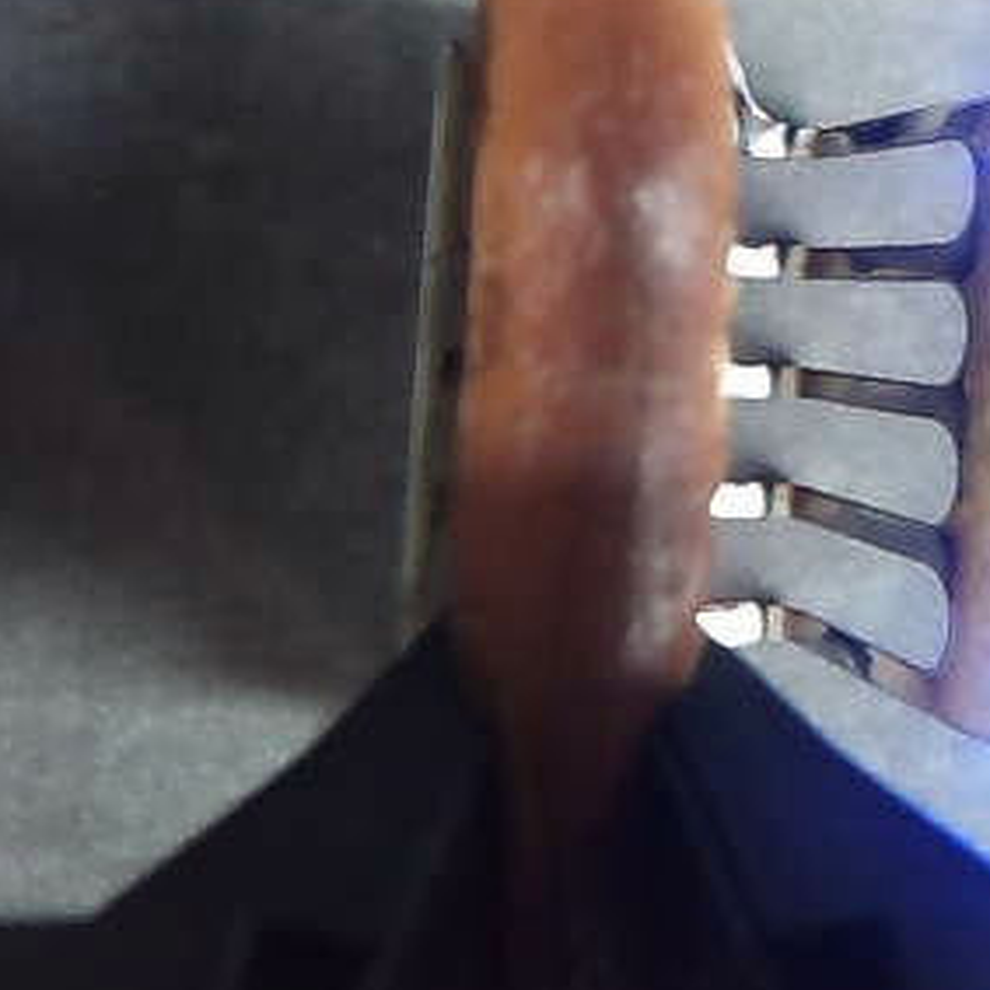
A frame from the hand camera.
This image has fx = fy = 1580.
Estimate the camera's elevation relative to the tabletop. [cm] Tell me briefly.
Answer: It's 24.7 cm up.
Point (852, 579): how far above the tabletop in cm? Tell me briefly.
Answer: Its height is 0.0 cm.
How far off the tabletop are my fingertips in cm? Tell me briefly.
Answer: The tips are 12.5 cm up.
